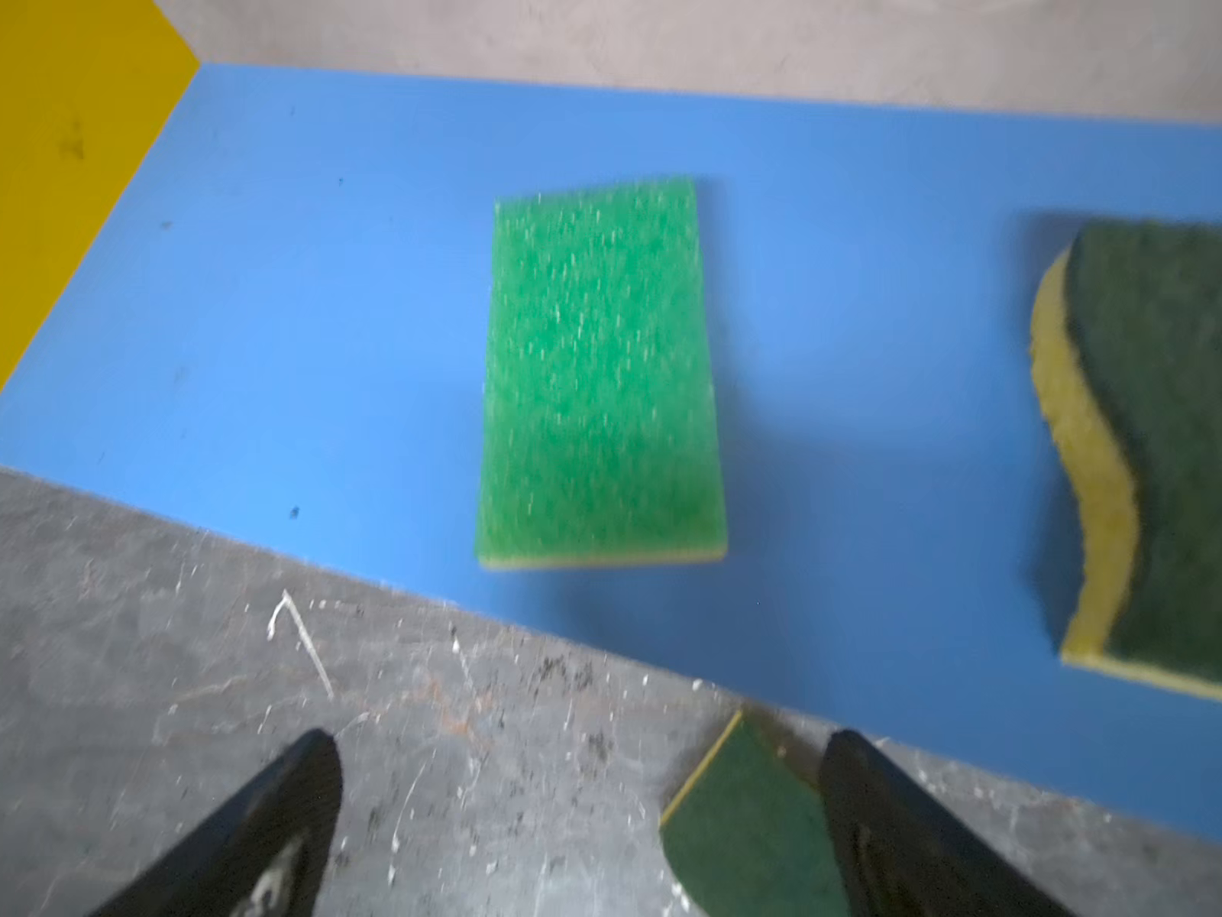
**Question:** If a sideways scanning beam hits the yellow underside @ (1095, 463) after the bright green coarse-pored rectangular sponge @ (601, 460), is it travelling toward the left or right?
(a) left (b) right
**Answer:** b

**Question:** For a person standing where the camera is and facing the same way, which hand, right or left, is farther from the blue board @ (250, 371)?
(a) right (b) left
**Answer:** a

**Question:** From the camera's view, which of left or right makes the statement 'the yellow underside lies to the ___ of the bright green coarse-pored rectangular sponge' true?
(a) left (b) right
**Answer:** b

